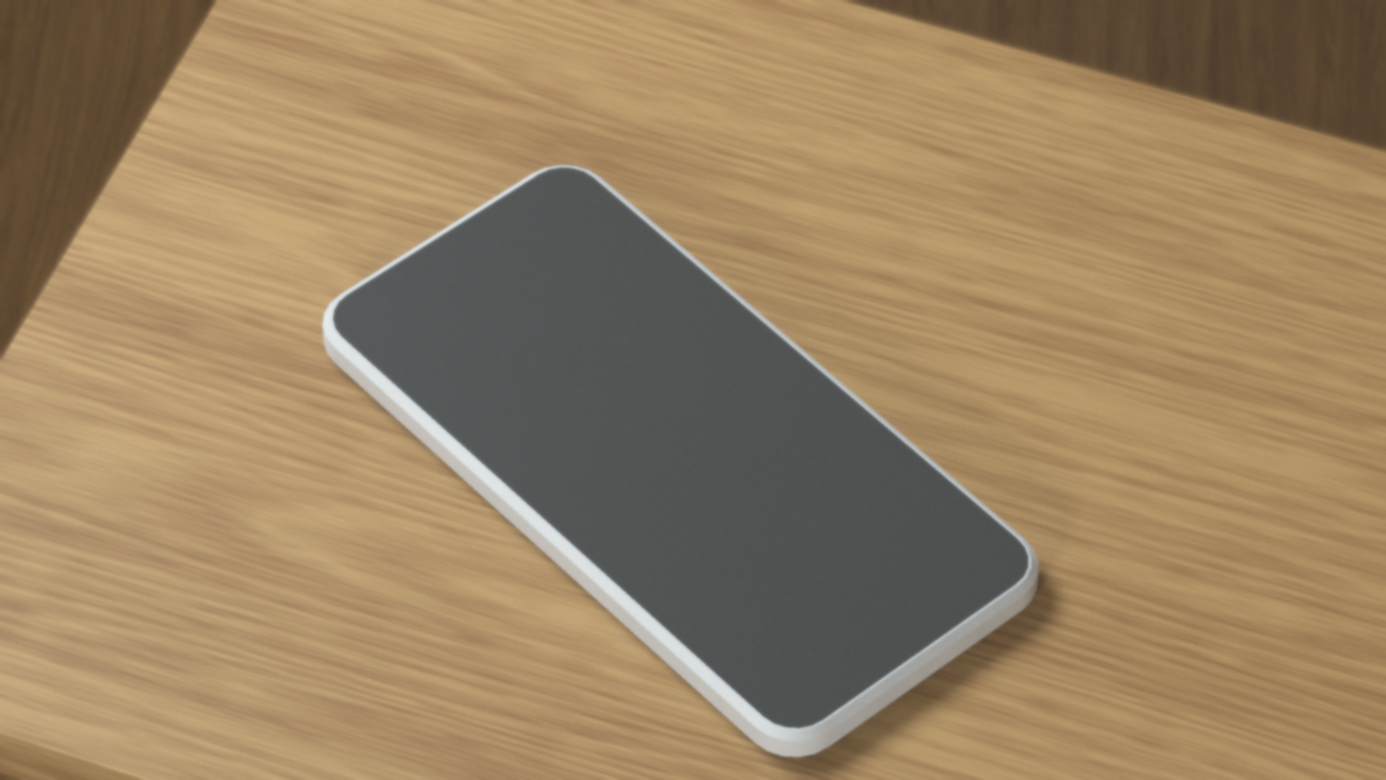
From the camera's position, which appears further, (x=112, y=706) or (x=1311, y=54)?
(x=1311, y=54)

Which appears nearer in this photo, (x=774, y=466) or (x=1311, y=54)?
(x=774, y=466)

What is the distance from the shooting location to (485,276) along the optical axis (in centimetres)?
122.8

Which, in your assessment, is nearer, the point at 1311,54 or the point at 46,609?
the point at 46,609

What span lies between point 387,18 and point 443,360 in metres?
0.107

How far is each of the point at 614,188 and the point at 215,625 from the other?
0.143 m

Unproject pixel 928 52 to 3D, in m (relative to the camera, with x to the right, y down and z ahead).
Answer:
(0.051, -0.073, 1.283)

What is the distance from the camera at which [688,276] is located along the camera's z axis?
1.229 metres

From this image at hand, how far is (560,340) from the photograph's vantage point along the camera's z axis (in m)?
1.217

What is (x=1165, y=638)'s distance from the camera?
117.9cm

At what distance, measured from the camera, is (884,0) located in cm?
337.5

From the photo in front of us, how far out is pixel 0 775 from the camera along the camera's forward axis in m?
3.005

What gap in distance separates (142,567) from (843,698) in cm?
14.5

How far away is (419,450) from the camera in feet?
3.962

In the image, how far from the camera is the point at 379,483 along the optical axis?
1202mm

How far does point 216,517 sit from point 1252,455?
0.212 m

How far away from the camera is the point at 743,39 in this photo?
1.285 meters

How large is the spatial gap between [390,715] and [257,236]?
131 millimetres

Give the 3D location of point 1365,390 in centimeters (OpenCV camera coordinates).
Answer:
(13.9, 0.0, 122.2)

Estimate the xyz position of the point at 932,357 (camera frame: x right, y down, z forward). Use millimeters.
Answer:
(50, -7, 1226)

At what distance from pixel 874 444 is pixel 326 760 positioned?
0.132 m
